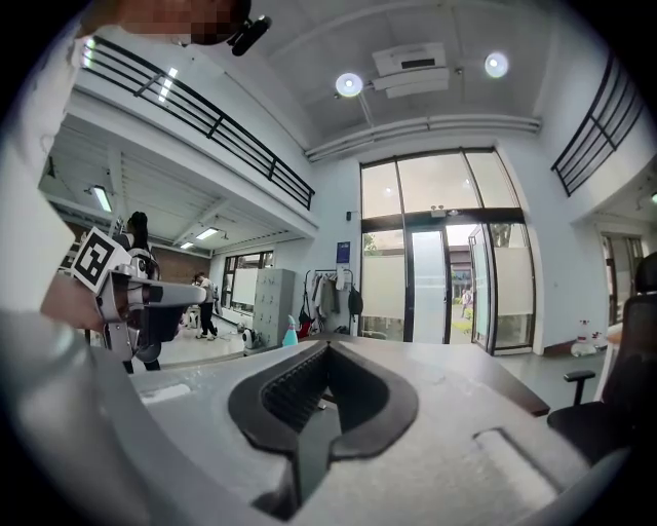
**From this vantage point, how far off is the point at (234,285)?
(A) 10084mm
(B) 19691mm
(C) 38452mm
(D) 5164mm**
(D)

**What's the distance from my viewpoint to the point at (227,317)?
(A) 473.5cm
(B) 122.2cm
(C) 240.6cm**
(A)

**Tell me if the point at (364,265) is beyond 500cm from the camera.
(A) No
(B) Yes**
(A)

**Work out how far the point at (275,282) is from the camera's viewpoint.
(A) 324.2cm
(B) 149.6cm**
(A)

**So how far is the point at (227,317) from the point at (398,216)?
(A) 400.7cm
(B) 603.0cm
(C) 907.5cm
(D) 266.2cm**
(B)

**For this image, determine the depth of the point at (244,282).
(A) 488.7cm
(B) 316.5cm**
(A)

